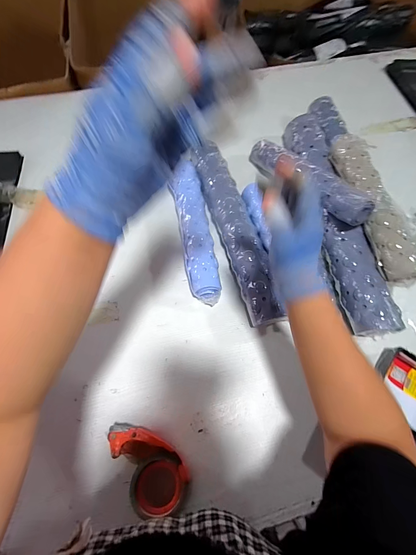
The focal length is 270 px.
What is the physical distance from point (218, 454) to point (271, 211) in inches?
17.56

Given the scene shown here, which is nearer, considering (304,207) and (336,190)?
(304,207)

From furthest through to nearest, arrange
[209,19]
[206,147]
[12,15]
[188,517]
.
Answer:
[12,15] → [206,147] → [188,517] → [209,19]

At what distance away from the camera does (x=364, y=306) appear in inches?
20.81

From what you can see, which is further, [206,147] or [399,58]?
[399,58]

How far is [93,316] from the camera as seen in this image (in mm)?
576

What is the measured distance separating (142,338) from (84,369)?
0.124 m

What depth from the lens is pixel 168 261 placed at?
63.0 centimetres

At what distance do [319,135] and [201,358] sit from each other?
0.636 metres

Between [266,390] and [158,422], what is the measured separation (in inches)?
8.54

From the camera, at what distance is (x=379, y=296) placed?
0.530m

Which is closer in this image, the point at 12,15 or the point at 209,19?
the point at 209,19

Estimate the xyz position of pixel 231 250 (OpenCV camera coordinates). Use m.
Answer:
(0.052, -0.060, 0.603)

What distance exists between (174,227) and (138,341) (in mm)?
272

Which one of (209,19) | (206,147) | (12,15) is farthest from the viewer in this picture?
(12,15)

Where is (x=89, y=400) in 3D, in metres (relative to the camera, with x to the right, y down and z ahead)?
(-0.228, 0.236, 0.517)

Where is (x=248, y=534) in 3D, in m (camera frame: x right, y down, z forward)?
(0.039, 0.248, 0.260)

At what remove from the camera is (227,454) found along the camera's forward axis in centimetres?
49.3

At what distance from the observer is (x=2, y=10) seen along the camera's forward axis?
1.384 m

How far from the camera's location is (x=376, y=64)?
929mm

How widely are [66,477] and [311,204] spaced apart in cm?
58.7

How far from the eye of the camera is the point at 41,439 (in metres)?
0.476

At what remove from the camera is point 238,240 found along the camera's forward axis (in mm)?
587
